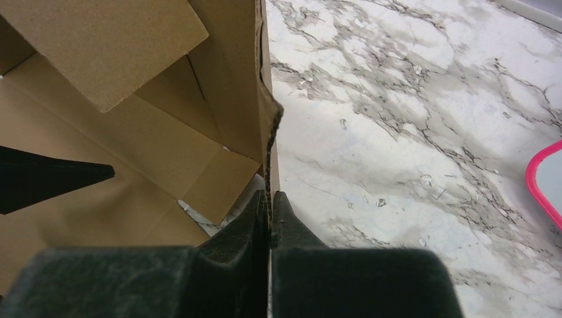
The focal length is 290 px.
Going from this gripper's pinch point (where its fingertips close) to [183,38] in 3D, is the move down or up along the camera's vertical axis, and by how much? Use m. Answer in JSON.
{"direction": "up", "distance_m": 0.068}

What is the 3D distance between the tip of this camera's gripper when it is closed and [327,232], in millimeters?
91

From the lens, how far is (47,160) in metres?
0.18

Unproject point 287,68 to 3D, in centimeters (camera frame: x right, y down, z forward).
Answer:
(0.5, -9.5, 29.6)

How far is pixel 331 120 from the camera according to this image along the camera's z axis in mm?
267

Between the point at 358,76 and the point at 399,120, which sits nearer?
the point at 399,120

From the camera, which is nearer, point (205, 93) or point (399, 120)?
point (205, 93)

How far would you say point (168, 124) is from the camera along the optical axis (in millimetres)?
265

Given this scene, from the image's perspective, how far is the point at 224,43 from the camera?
131mm

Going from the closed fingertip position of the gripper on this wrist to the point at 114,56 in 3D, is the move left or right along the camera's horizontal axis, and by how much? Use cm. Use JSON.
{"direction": "left", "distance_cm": 5.3}

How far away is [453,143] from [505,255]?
9.6 centimetres

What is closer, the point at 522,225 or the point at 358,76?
the point at 522,225

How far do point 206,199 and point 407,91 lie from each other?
0.21 meters

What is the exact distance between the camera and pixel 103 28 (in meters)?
0.10

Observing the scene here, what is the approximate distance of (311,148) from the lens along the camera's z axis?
0.26 meters

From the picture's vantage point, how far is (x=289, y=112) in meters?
0.27

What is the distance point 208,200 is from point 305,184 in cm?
8.1

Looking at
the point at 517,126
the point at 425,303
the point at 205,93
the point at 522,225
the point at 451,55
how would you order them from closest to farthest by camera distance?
the point at 425,303, the point at 205,93, the point at 522,225, the point at 517,126, the point at 451,55

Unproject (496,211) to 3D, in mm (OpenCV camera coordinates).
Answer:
(170, 40, 225)

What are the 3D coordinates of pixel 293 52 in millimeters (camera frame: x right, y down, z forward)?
(11, -116, 306)

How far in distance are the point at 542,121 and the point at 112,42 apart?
0.34 m

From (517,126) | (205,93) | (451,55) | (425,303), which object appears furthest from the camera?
(451,55)

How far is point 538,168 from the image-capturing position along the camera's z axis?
0.689 feet

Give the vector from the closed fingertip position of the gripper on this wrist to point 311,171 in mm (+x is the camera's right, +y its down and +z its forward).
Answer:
(30, -9, 96)

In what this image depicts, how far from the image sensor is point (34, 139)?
10.29 inches

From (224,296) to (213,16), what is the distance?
11.0 centimetres
